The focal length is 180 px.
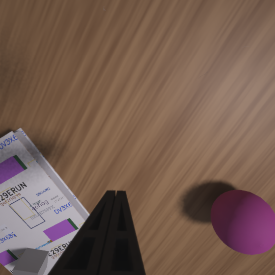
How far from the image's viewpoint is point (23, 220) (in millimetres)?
187

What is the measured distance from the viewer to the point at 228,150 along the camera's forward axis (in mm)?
182

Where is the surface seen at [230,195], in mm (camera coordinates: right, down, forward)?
(90, 56, 170)

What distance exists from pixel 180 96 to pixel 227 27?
6.7 centimetres

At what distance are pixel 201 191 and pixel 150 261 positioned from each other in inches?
4.54

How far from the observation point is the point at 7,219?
7.33 inches

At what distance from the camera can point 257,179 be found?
193mm

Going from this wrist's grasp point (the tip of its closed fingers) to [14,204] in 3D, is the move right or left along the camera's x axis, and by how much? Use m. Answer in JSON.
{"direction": "left", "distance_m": 0.115}

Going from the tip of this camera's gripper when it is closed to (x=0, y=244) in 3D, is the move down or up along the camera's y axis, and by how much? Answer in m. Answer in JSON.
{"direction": "down", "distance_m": 0.083}

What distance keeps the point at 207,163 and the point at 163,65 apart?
0.11 m

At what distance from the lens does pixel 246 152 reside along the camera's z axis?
0.18 metres

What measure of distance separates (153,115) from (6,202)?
0.17 m

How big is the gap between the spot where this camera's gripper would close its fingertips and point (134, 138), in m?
0.09

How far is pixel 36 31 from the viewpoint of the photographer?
0.15 meters

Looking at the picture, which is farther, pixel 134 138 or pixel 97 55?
pixel 134 138

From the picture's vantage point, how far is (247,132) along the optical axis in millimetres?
177

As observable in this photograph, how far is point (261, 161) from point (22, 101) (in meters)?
0.24

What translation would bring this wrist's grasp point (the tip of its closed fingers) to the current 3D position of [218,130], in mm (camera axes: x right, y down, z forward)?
(92, -42, 82)

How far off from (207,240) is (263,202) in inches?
3.66

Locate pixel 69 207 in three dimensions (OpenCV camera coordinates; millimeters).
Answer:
(-71, 73, 183)

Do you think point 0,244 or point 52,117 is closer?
point 52,117

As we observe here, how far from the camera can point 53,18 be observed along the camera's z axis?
0.15 metres

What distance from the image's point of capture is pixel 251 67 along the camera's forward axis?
159 mm

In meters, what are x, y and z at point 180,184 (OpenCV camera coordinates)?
(0.047, 0.052, 0.193)
